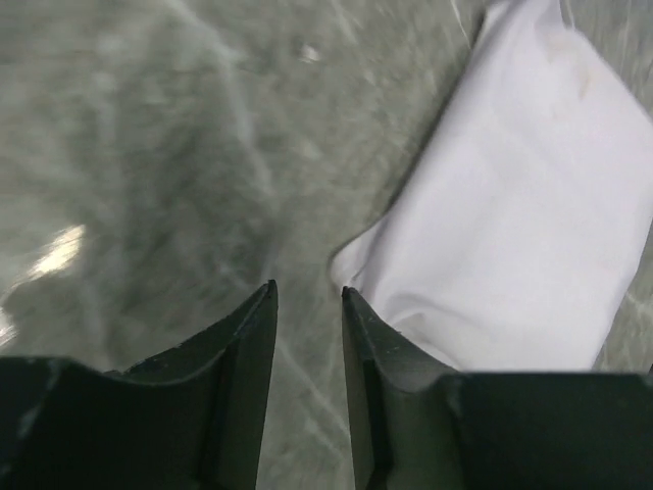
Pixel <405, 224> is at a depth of 20.4 cm.
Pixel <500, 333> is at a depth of 23.4 cm.
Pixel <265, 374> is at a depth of 11.5 cm.
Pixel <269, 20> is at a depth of 18.4 cm.
